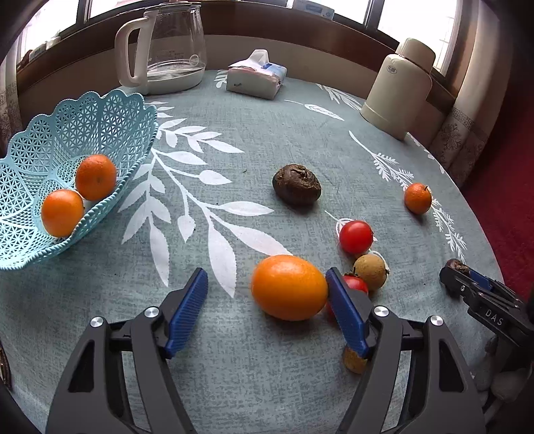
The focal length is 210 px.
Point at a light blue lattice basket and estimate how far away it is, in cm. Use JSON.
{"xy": [115, 125], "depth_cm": 16.5}
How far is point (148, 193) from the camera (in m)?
0.153
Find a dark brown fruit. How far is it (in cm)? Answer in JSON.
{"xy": [295, 184], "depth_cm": 16.4}
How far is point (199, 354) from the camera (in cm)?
9.0
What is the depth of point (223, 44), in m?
0.403
